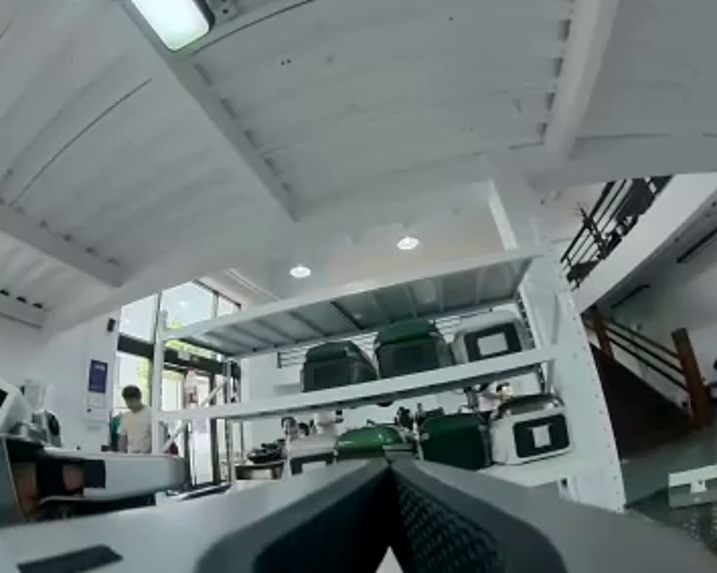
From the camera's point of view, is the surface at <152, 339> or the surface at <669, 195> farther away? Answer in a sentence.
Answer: The surface at <152, 339> is the more distant one.
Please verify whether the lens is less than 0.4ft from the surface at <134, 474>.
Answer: No.
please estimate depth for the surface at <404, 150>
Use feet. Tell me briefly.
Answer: Approximately 6.3ft.
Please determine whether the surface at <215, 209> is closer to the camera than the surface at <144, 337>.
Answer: Yes.
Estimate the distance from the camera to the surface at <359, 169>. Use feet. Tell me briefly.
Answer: About 6.7ft from the camera.
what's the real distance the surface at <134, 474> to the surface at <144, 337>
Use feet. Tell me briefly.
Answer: Just about 20.0ft.
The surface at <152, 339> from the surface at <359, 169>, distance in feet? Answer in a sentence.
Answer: I get 16.9ft.
